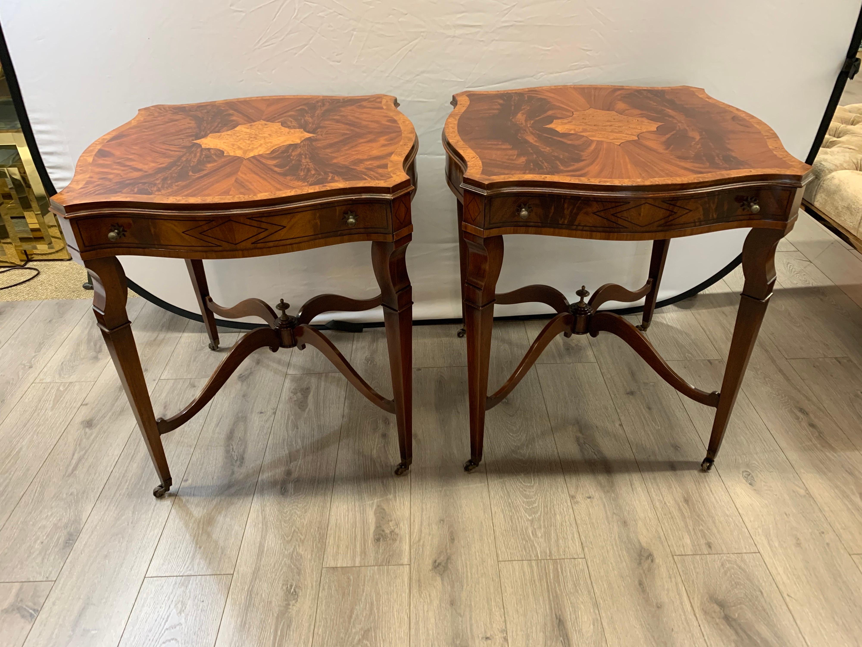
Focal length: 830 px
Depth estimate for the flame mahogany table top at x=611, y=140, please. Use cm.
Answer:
Estimated at 162.4 cm.
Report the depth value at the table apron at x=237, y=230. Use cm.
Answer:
It's 145.5 cm away.
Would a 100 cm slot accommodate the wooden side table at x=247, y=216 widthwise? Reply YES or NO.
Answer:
YES
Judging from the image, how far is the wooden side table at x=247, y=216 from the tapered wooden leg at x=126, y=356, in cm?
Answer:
~41.2 cm
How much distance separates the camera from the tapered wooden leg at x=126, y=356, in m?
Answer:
Roughly 1.613 m from the viewpoint.
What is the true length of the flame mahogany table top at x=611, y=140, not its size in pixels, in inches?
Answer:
Best guess, 28.1 in.
